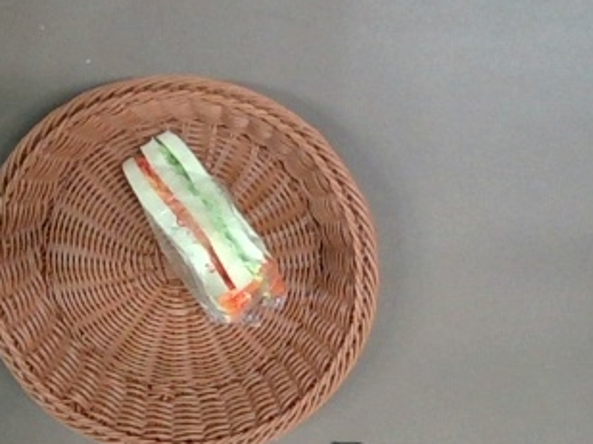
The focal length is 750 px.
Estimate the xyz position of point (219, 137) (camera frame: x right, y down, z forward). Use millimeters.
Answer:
(-59, -64, 559)

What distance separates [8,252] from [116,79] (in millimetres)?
155

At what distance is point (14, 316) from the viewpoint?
1.832ft

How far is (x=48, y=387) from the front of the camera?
567 millimetres

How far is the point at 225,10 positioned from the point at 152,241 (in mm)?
185

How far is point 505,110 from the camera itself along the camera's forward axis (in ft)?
1.908

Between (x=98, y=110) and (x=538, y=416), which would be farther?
(x=538, y=416)

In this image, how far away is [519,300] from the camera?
0.622 meters

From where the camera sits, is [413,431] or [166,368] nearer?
[166,368]

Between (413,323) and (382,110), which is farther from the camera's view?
(413,323)

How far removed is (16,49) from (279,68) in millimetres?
203

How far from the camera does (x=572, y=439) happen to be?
2.152 ft

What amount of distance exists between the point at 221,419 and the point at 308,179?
19.9 cm

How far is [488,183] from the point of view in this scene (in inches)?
23.44

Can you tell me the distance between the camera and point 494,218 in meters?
0.603

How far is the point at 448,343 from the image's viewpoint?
62.8 cm

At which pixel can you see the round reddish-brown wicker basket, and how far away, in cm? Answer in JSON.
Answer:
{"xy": [64, 316], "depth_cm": 58.9}

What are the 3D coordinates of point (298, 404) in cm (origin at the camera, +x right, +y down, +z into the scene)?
(0.0, 13.6, 57.3)

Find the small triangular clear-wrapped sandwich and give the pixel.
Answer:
(204, 225)
